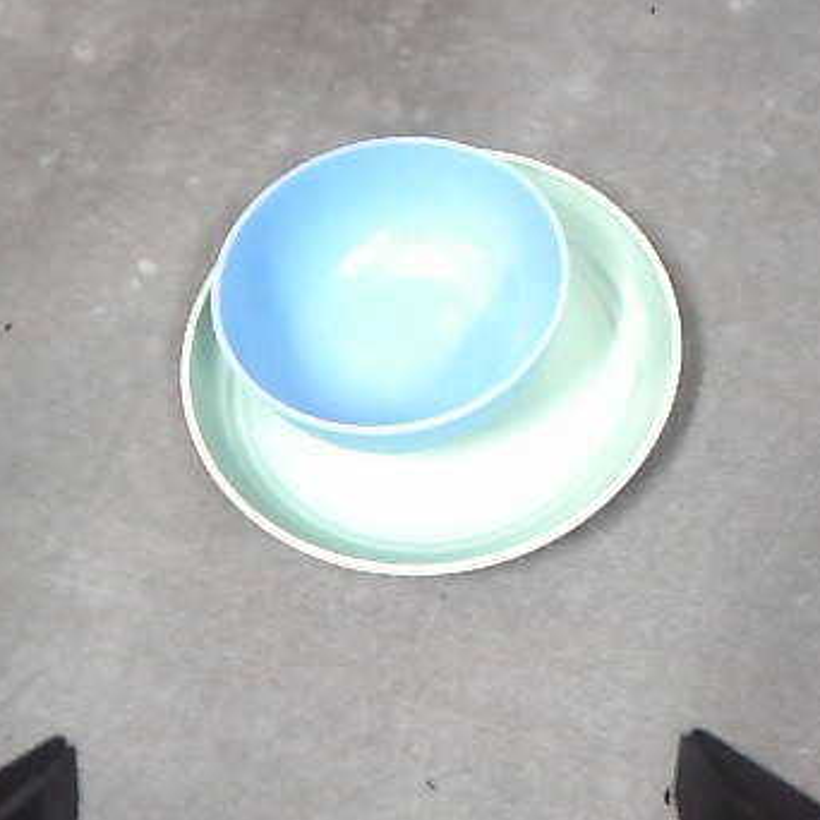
how far r the fingers from the green plate near [478, 499]
Reply in plain English.
Answer:
Looks like 30.4 cm.
Is the separation between the blue bowl near [392, 279] and the tool tip below 20 cm? Yes or no?
Answer:
no
